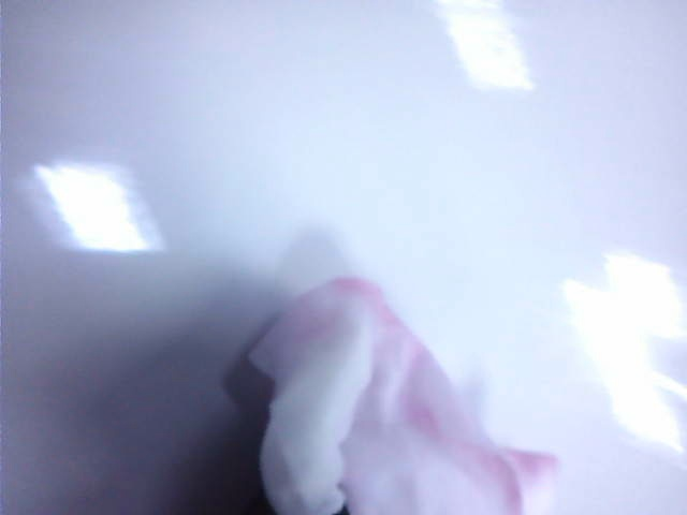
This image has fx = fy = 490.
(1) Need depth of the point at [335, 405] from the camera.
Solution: 4.1 in
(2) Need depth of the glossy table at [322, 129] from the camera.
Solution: 4.1 in
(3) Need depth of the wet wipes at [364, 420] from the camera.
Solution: 4.3 in
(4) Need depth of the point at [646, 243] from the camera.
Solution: 5.4 in
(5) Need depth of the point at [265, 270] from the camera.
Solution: 3.9 in
